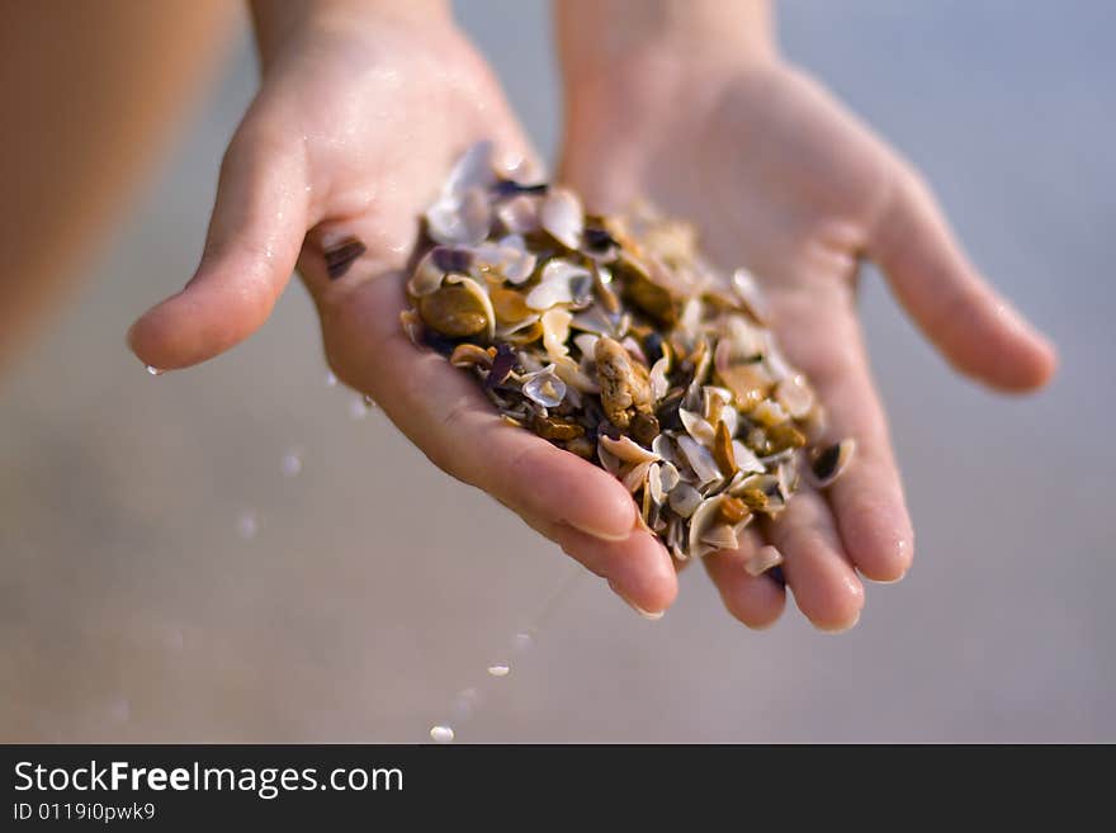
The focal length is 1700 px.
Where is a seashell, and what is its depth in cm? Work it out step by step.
Location: (458, 309)
Edge pixels: (419, 309), (491, 309)
Size in the image = 491 - 419 = 72 px
Physical size: about 1.8 cm
Depth = focal length * physical size / size in the image = 1700 * 1.8 / 72 = 42.5 cm
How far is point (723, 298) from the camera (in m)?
0.474
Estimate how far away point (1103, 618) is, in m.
0.623
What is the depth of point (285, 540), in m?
0.621
